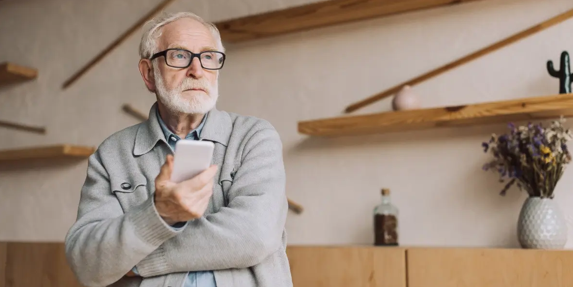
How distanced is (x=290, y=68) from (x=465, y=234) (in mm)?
1062

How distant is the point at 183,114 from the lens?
144 centimetres

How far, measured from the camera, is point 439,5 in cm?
225

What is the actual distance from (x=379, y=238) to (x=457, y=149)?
0.46 metres

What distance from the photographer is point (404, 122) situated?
2.11 m

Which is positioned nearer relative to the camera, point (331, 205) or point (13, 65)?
point (331, 205)

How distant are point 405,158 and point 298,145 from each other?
500 millimetres

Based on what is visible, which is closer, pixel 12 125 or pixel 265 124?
pixel 265 124

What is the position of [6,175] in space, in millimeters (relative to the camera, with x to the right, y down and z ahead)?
(-1652, 191, 3325)

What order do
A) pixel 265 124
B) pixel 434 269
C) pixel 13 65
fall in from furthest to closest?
pixel 13 65, pixel 434 269, pixel 265 124

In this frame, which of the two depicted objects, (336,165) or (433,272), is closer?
(433,272)

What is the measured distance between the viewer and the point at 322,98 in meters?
2.49

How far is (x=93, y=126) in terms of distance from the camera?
3096mm

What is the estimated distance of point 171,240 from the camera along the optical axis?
3.89 feet

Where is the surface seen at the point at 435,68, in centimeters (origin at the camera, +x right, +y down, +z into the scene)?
(60, -30, 224)

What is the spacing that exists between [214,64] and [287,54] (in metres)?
1.17

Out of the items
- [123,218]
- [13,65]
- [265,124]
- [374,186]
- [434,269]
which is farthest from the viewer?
[13,65]

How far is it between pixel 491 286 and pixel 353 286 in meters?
0.48

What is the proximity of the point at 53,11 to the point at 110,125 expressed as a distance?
880 millimetres

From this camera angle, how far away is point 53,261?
2773 mm

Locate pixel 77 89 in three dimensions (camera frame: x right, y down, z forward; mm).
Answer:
(-1188, -307, 3194)

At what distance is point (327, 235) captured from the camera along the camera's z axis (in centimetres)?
242

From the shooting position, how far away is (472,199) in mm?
2127
